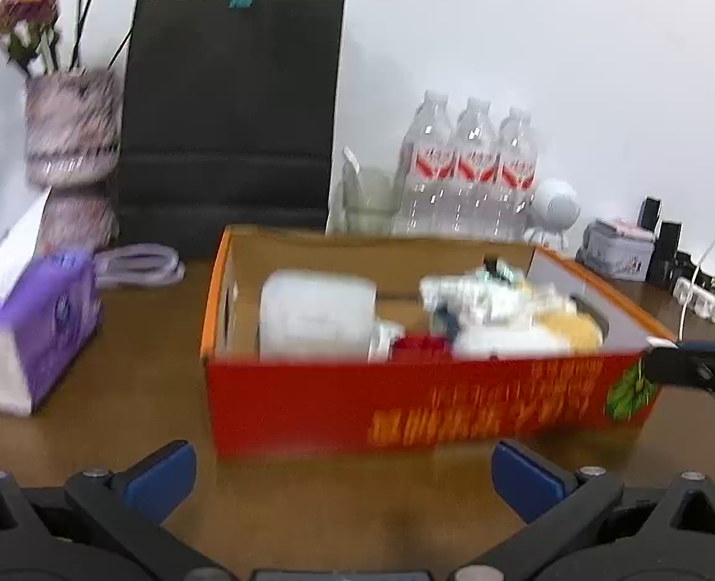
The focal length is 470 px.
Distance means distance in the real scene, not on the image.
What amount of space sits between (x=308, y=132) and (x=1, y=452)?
443 millimetres

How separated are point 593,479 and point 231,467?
0.685 feet

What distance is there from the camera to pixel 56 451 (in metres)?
0.229

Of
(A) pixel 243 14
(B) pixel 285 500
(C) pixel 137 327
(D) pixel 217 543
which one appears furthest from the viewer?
(A) pixel 243 14

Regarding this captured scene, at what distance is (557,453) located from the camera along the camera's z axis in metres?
0.278

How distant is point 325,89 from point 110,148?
0.919ft

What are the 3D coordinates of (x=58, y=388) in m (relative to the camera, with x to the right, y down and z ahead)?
(-0.218, 0.068, 0.283)

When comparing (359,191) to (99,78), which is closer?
(99,78)

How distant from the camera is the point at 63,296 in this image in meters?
0.298

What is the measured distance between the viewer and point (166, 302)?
0.431 metres

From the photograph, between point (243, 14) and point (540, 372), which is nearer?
point (540, 372)

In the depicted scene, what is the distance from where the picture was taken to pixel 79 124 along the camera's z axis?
468mm

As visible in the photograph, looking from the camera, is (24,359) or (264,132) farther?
(264,132)

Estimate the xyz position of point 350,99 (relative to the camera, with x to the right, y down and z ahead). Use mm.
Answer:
(-8, -268, 615)

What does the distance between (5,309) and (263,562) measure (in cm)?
22.0

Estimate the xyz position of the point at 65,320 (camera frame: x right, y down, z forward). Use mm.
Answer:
(-219, 18, 302)

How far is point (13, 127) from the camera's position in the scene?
1.792 feet

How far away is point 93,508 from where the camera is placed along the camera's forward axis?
71 mm

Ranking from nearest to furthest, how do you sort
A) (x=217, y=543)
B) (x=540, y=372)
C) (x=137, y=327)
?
(x=217, y=543) < (x=540, y=372) < (x=137, y=327)

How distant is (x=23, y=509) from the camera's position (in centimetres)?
6.3

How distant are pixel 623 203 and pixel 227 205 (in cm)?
65.4

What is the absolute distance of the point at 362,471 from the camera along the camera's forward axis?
25.4 centimetres

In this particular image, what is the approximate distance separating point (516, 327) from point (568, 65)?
0.529 metres
